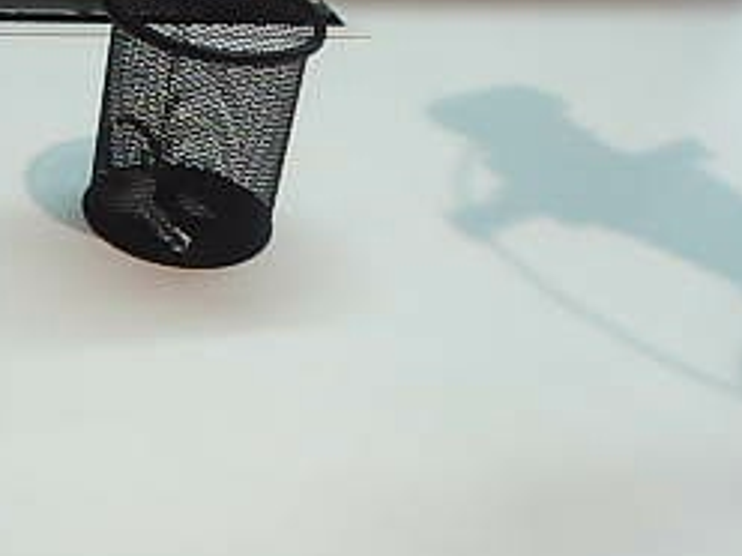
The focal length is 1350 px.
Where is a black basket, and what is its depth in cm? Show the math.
Location: (210, 43)
Edge pixels: (103, 107), (287, 126)
Span in pixels = sqrt((287 - 103)**2 + (126 - 107)**2) = 185 px
True span ~ 7.6 cm
Depth = focal length * true span / span in pixels = 1350 * 7.6 / 185 = 55.5 cm
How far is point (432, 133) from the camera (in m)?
0.701
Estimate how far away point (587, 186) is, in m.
0.674
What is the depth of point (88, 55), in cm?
71.9
